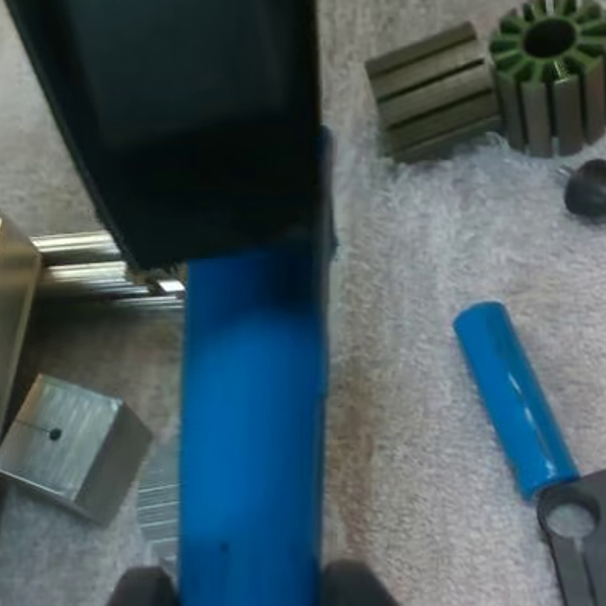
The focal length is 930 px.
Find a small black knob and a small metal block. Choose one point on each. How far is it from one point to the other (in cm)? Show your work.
Small black knob: pixel (594, 189), depth ≈ 31.6 cm
Small metal block: pixel (65, 449), depth ≈ 32.9 cm
Offset across the image ≈ 20.0 cm
Depth offset = 32.9 - 31.6 = 1.3 cm
Distance = √(offset across the image² + depth offset²) = √(20.0² + 1.3²) = 20.0 cm
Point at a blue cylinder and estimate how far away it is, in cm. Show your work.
Location: (249, 456)
Edge pixels: (181, 451), (322, 454)
Size in pixels = √((322 - 181)² + (454 - 451)²) = 141 px
True size ≈ 1.5 cm
Distance = focal length × true size / size in pixels = 930 × 1.5 / 141 = 9.9 cm
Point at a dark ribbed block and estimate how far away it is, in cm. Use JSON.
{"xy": [437, 89], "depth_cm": 33.5}
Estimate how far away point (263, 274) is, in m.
0.100
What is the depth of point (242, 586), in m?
0.093
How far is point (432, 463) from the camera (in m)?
0.308
